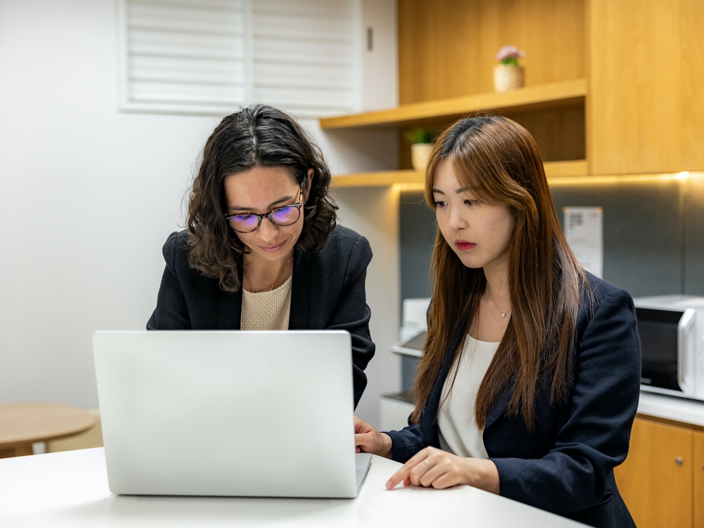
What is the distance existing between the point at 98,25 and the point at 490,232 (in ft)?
7.96

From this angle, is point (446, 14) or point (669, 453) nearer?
point (669, 453)

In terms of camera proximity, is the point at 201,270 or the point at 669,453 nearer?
the point at 201,270

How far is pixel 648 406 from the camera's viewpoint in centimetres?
223

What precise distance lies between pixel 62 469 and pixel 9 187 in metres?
2.07

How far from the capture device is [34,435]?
246 cm

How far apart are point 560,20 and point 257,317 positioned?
2.09m

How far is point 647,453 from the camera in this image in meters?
2.25

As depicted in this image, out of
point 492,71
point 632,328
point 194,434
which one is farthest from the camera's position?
point 492,71

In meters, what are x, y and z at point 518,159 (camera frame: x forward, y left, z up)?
(1.34, -0.30, 0.19)

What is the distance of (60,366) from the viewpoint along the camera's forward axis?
10.3 feet

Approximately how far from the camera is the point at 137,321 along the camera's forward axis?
3.29 meters

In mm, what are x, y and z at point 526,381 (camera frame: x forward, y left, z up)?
(1290, -304, -205)

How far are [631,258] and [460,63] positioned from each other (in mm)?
1318

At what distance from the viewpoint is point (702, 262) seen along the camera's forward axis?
251cm

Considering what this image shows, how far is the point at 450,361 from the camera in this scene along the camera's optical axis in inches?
58.4

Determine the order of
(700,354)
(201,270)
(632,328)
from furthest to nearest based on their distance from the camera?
(700,354), (201,270), (632,328)

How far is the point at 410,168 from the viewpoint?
388cm

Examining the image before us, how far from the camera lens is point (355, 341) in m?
1.54

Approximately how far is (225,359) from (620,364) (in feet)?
2.17

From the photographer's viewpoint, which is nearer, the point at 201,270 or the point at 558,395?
the point at 558,395

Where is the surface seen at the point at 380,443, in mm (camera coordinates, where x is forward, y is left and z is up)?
(1356, -51, -329)

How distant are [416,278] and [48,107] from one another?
6.24 ft
